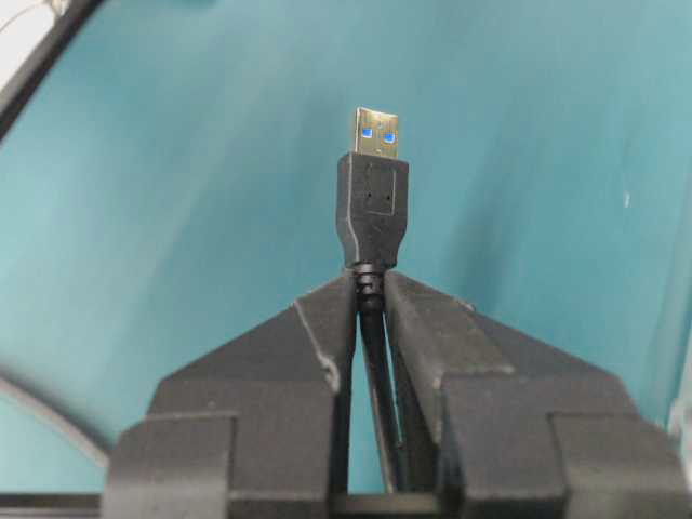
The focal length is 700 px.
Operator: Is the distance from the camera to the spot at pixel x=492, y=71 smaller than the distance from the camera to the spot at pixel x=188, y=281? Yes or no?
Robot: no
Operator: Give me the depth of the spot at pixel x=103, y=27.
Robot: 23.5 centimetres
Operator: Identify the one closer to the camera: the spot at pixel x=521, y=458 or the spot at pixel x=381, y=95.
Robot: the spot at pixel x=521, y=458
